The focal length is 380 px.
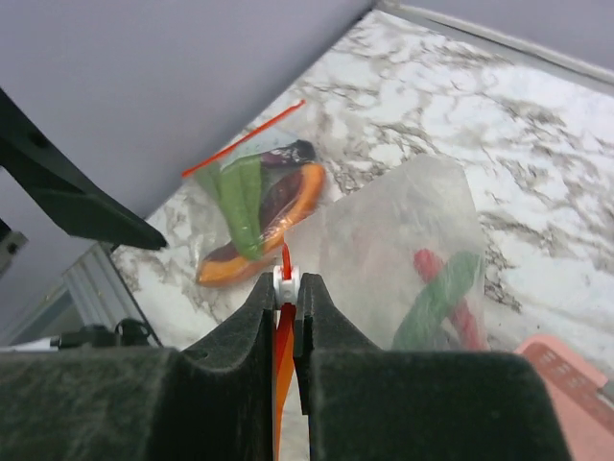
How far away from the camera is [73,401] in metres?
0.03

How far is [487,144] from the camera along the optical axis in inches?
21.29

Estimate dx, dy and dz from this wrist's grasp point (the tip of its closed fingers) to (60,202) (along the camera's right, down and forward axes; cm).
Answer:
(-12.0, -3.4, 4.2)

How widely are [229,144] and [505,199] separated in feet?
1.55

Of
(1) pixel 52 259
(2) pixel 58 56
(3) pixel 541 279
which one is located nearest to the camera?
(3) pixel 541 279

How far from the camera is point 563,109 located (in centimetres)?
52.7

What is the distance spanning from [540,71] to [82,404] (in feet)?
2.29

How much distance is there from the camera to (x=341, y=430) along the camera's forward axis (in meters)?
0.03

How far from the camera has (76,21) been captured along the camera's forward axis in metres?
0.49

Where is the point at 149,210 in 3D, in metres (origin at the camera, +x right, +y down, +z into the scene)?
(-0.309, -0.042, 0.730)

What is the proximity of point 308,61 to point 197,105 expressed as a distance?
0.816ft

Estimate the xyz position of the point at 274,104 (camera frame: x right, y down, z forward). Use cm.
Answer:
(-6.4, -24.3, 71.6)

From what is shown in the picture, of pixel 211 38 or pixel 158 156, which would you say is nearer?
pixel 211 38

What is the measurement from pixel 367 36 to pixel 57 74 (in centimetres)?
52.7

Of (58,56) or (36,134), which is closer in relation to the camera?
(36,134)

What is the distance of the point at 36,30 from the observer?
46.8 cm

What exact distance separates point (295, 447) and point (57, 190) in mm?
396

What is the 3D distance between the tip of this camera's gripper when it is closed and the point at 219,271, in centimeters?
41.7

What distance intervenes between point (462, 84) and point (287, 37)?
0.33 metres

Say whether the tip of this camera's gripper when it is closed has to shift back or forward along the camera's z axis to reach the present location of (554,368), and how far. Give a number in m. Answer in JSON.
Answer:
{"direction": "forward", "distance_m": 0.216}

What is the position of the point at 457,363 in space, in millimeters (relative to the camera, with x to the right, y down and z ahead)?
(13, 12, 33)

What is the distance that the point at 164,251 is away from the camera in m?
0.65

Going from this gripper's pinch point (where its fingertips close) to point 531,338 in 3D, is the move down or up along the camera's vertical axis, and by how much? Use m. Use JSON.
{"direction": "down", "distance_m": 0.081}

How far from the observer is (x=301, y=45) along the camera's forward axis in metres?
0.73

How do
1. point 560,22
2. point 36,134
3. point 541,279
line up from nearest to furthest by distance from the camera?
point 36,134 < point 541,279 < point 560,22

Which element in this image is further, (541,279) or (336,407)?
(541,279)

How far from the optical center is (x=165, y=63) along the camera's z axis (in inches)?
23.18
